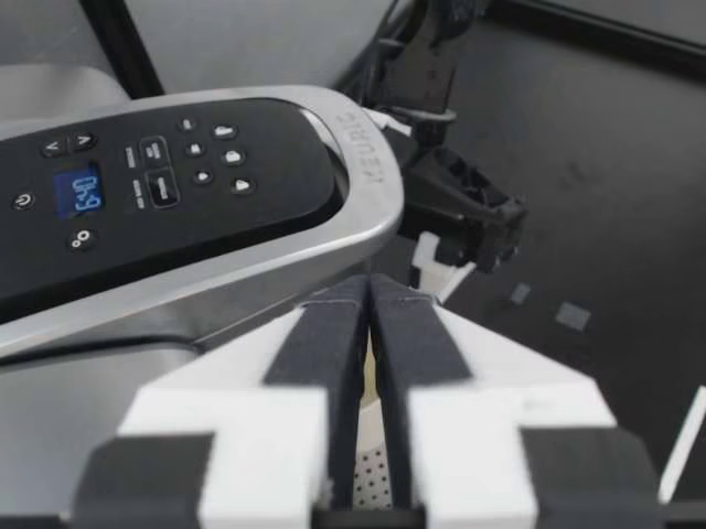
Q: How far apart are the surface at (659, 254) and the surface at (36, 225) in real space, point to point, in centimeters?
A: 46.9cm
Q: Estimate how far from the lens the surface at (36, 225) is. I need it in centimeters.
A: 24.9cm
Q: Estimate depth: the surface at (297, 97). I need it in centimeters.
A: 30.3cm
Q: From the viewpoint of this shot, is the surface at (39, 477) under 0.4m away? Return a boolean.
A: true
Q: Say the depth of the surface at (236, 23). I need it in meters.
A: 0.533m
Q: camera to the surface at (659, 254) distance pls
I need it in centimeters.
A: 56.4cm
